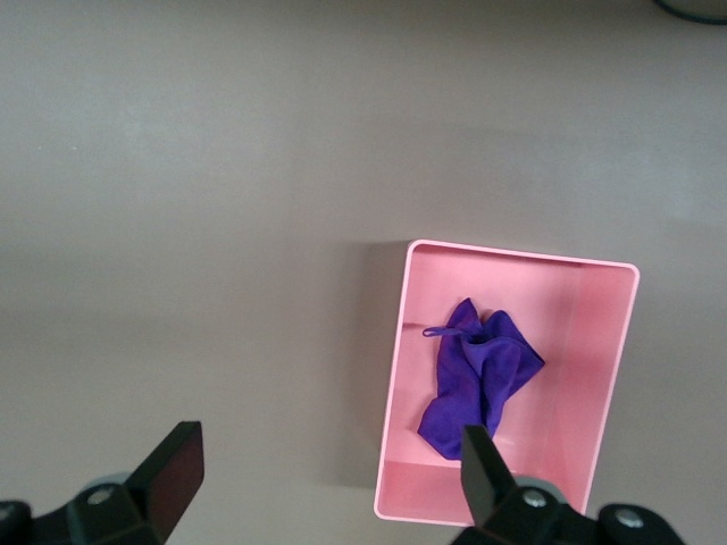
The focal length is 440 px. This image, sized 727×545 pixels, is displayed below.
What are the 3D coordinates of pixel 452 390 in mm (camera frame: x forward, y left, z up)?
(549, -108, -145)

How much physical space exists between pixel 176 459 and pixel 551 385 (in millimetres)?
548

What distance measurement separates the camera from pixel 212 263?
0.545 m

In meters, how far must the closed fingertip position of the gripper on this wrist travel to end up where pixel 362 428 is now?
0.447

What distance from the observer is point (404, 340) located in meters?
0.565

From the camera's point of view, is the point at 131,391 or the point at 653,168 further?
the point at 131,391

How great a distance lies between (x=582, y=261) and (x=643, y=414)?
0.898ft

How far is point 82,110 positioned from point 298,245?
299mm

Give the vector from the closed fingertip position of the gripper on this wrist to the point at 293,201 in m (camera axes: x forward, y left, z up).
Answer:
(0.370, 0.077, 0.148)

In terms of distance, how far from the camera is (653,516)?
95mm

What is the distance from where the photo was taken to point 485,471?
0.119m

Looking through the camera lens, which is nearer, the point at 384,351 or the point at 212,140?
the point at 212,140

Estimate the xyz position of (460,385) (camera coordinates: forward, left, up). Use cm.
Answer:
(54.0, -11.6, -13.7)

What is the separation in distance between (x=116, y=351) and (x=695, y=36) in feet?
2.625

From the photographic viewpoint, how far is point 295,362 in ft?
1.866

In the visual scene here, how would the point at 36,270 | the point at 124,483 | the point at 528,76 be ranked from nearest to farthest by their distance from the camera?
the point at 124,483, the point at 528,76, the point at 36,270

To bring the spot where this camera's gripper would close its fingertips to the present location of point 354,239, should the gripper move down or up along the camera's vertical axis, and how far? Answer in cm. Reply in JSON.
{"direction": "up", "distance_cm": 10.3}

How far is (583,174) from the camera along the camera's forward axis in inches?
20.90

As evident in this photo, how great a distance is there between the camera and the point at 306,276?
549 millimetres

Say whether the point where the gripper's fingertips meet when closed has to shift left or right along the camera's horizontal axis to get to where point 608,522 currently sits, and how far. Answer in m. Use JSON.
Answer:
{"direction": "right", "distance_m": 0.064}

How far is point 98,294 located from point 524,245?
1.769 feet

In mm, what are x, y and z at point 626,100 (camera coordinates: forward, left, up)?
(517, -309, 206)

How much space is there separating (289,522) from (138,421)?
9.82 inches

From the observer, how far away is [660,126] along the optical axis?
52.2cm

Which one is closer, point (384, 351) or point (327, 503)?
point (384, 351)

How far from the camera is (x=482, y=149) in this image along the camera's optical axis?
0.525 meters

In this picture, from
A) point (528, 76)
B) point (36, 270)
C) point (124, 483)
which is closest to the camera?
point (124, 483)
